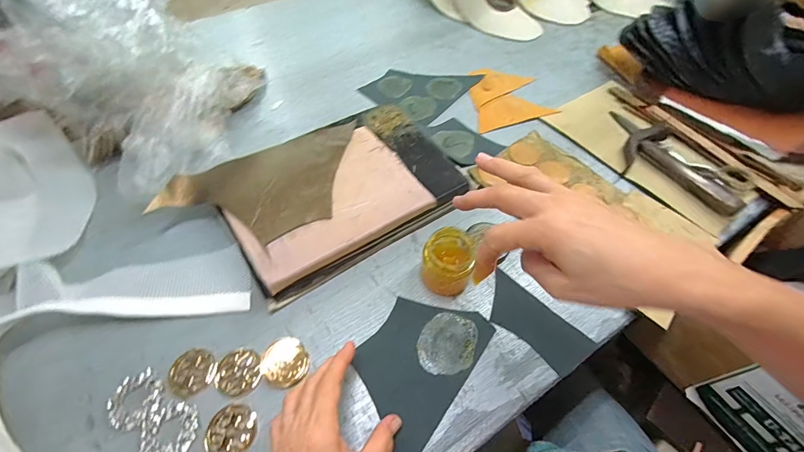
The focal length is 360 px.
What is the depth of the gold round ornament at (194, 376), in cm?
37.0
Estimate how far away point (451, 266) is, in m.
0.386
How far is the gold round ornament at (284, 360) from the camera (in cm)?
37.4
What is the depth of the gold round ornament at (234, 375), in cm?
36.9
